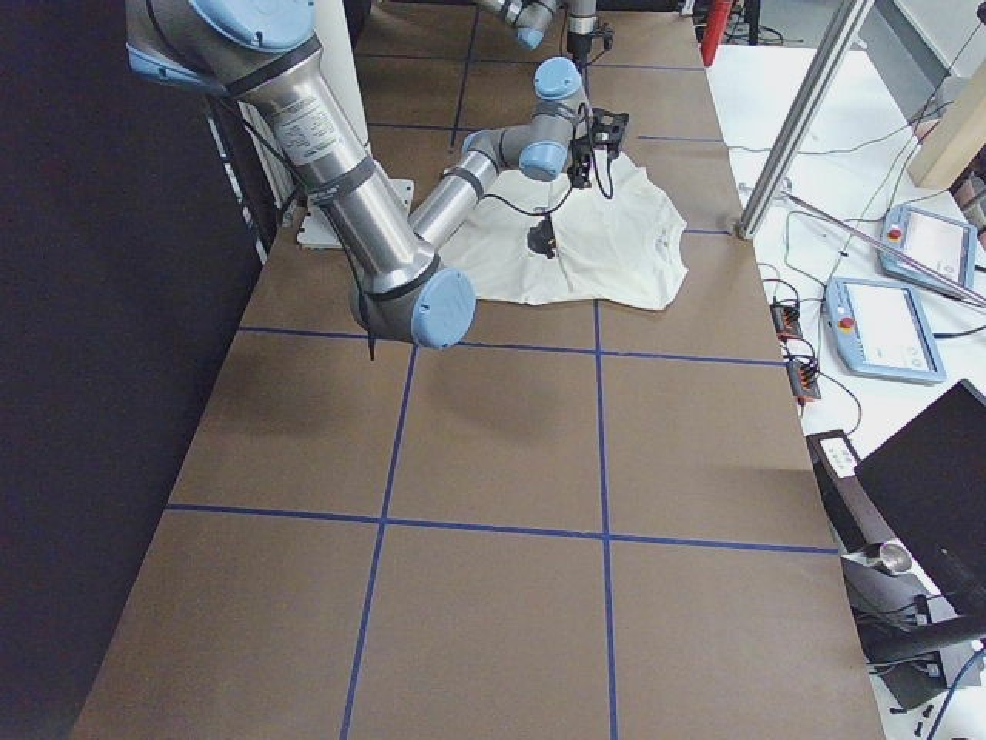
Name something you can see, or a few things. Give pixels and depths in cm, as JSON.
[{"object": "wooden beam", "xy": [957, 136], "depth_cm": 158.6}, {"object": "black monitor", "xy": [926, 481], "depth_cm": 87.5}, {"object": "red cylinder", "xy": [710, 40], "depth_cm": 203.8}, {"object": "silver metal cup", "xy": [891, 557], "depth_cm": 106.7}, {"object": "aluminium frame post", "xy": [838, 48], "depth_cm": 104.3}]
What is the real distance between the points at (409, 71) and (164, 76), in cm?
141.9
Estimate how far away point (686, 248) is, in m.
1.42
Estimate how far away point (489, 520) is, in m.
1.02
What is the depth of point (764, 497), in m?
1.05
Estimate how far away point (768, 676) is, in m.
0.88
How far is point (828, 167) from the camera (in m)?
1.78
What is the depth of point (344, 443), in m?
1.11
